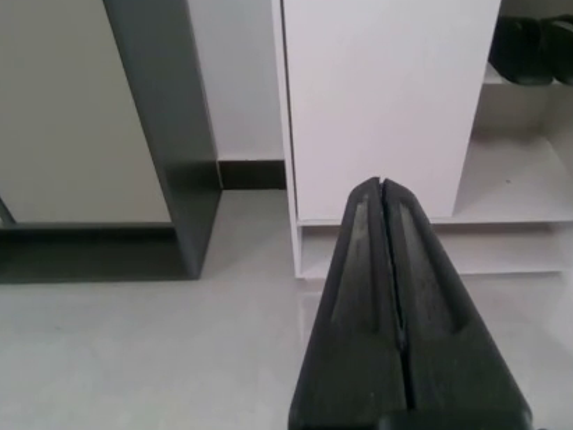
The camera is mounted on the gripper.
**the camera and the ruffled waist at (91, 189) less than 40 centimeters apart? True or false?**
I don't see the ruffled waist anywhere in the frame.

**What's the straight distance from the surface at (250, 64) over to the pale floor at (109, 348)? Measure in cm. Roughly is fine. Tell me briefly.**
The 3D distance between the surface at (250, 64) and the pale floor at (109, 348) comes to 60 centimeters.

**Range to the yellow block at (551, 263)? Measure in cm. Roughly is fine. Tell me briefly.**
I can't see the yellow block here.

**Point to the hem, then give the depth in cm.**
The camera can't see the hem from here.

